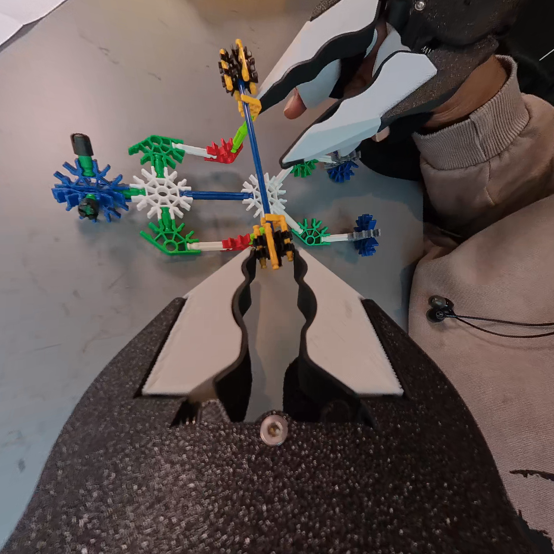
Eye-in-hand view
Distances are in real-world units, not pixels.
How far is it from the spot at pixel <36, 173> over to the spot at pixel <385, 342>?

roughly 221 millimetres

From the camera's point of view, how much farther is the spot at pixel <36, 173> than the spot at pixel <29, 436>?

roughly 34 millimetres

Which is closer: the spot at pixel <527, 444>, the spot at pixel <15, 397>?

the spot at pixel <15, 397>

